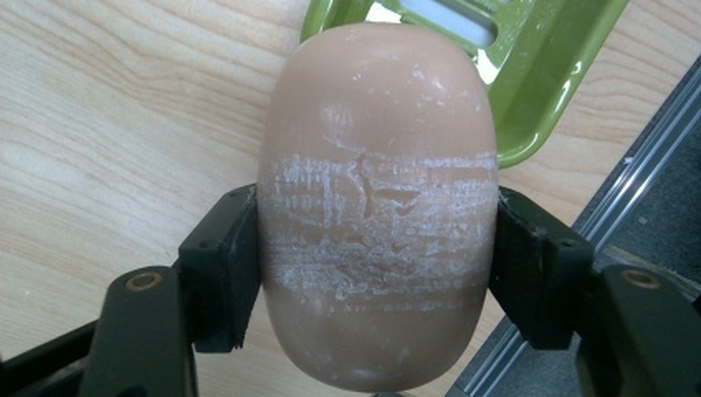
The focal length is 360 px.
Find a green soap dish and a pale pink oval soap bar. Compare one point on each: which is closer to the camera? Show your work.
Green soap dish: pixel (531, 40), depth ≈ 14.2 cm
Pale pink oval soap bar: pixel (377, 189), depth ≈ 6.9 cm
Comparison: 6.9 < 14.2
Closer to the camera: pale pink oval soap bar
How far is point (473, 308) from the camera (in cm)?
8.2
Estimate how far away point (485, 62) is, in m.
0.146
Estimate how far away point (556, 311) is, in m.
0.071
